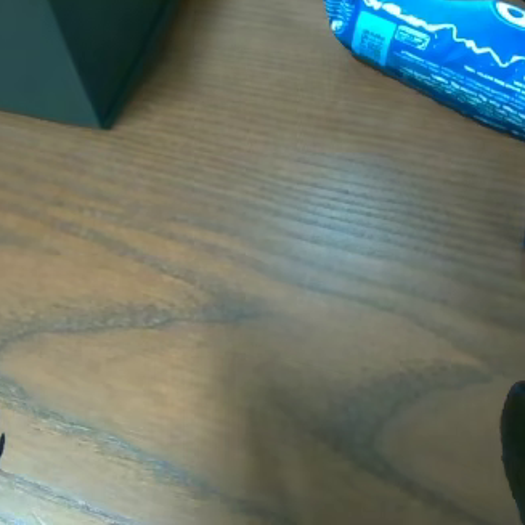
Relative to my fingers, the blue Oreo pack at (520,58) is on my right.
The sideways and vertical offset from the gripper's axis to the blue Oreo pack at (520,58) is 0.108 m to the right and 0.050 m up.
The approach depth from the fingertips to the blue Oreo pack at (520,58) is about 0.140 m.
